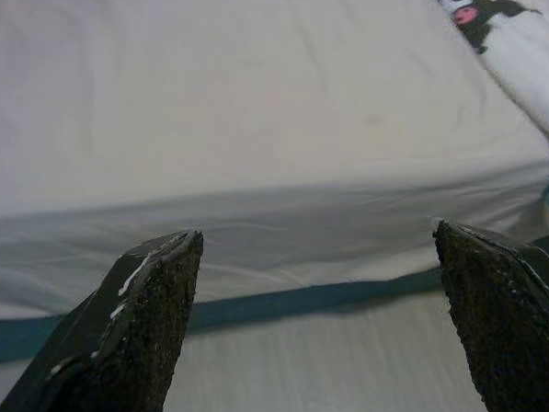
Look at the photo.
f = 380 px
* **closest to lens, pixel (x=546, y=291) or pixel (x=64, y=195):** pixel (x=546, y=291)
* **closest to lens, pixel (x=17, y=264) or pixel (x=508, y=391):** pixel (x=508, y=391)
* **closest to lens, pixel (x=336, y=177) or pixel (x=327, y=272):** pixel (x=336, y=177)
